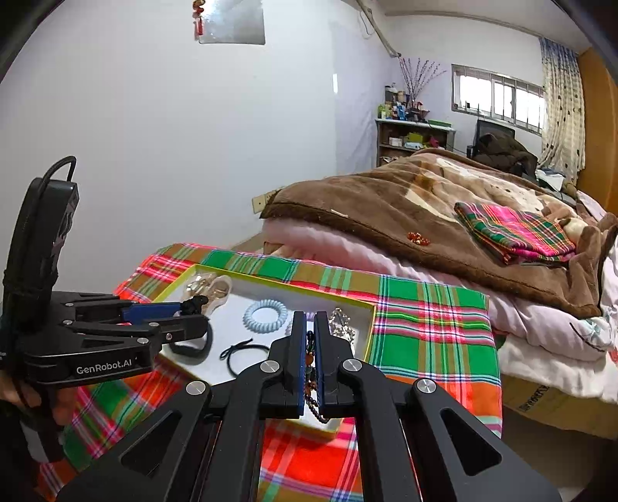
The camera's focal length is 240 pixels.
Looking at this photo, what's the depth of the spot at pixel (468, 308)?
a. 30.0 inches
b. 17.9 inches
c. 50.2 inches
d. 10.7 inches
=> d
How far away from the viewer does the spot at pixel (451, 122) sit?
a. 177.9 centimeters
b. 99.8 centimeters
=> a
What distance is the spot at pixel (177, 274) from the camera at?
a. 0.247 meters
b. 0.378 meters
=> b
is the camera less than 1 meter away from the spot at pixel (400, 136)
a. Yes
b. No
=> b
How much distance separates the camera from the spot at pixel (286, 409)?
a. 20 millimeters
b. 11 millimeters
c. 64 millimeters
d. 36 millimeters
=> c
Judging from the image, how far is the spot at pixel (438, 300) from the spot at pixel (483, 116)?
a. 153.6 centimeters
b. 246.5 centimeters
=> b
